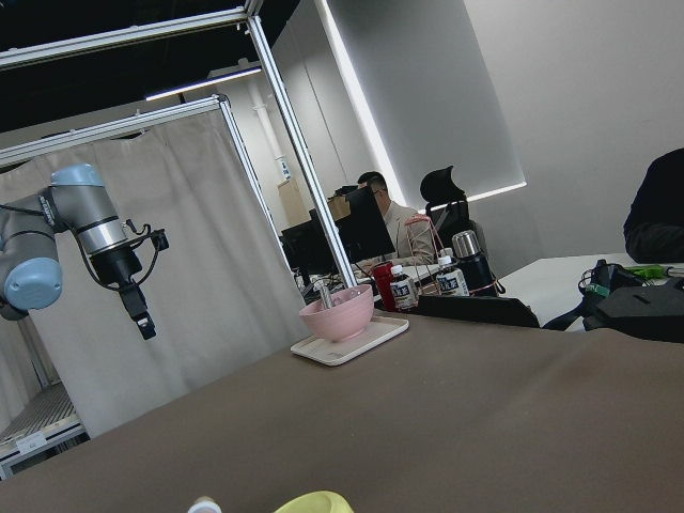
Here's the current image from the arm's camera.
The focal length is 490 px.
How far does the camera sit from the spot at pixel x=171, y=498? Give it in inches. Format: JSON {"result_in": 28.3}
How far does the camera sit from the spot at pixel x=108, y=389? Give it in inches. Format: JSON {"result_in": 67.4}
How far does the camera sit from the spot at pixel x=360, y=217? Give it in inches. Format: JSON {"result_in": 88.5}
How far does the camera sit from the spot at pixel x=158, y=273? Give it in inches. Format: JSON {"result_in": 71.9}
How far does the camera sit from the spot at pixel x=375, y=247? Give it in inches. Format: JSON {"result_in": 88.4}
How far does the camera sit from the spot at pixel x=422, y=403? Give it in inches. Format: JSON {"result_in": 28.5}
